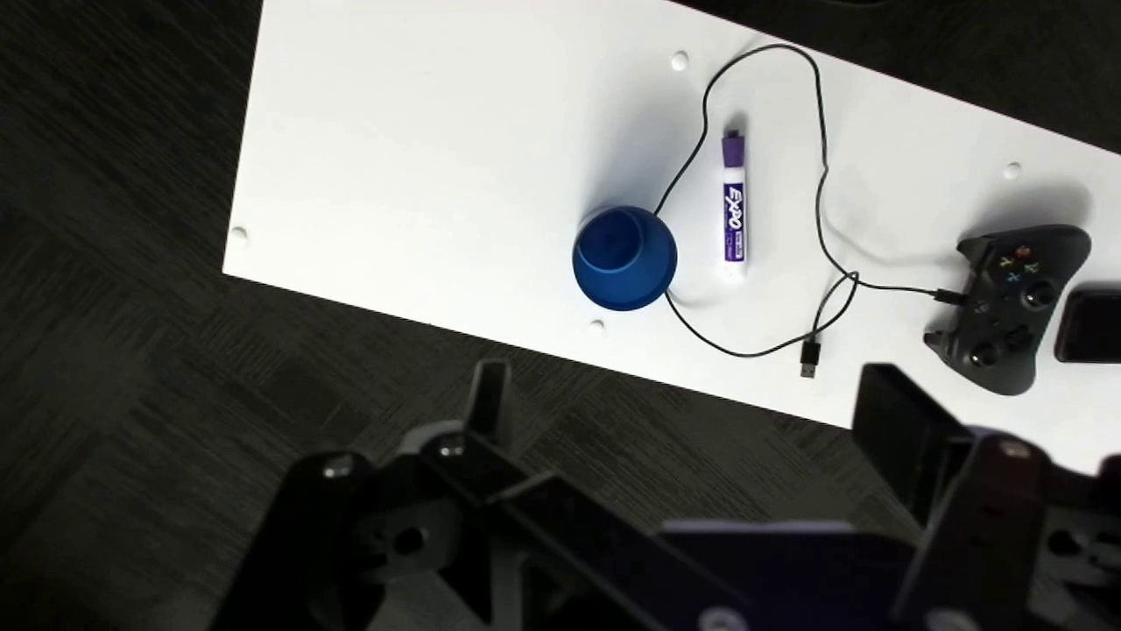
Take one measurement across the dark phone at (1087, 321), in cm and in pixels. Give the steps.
Physical size ~ 7.0 cm
Edge pixels: (1087, 287), (1087, 362)
Size in the image = 362 - 287 = 75 px
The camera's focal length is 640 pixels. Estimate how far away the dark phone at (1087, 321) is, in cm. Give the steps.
Depth = focal length * physical size / size in the image = 640 * 7.0 / 75 = 59.7 cm
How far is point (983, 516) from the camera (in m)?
0.091
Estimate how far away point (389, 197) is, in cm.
51.7
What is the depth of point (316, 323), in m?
1.193
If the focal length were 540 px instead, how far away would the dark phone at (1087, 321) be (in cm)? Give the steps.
Depth = focal length * physical size / size in the image = 540 * 7.0 / 75 = 50.4 cm
